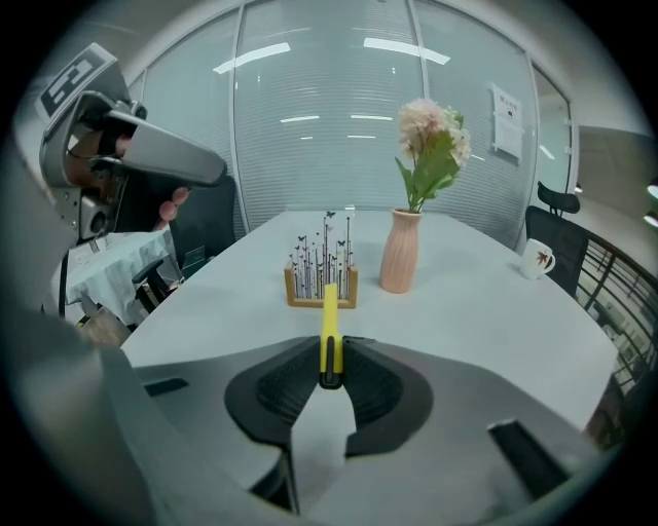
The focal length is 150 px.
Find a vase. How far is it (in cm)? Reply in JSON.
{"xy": [396, 274], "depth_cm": 23.2}
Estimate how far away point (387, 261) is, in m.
0.24
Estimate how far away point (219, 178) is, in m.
0.10
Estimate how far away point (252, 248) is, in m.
0.43
